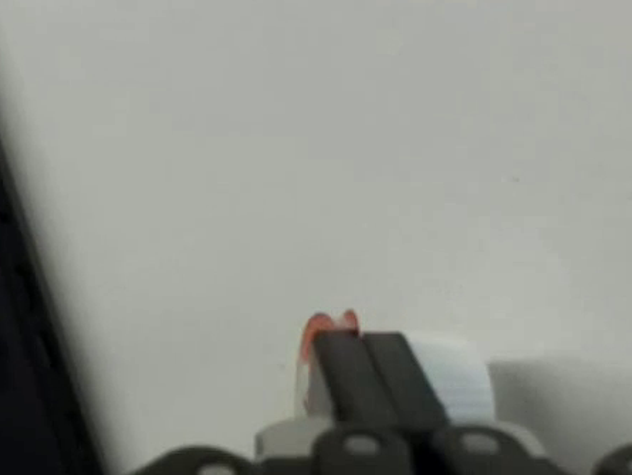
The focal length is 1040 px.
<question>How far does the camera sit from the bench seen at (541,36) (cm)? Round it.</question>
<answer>19 centimeters</answer>
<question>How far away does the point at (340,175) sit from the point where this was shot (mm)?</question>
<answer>229 millimeters</answer>
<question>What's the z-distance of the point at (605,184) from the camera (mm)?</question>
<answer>195 millimeters</answer>
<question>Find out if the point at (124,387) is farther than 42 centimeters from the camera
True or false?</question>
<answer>false</answer>
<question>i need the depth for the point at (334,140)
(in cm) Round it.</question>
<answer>23 centimeters</answer>
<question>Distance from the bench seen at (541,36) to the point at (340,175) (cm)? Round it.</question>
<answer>5 centimeters</answer>
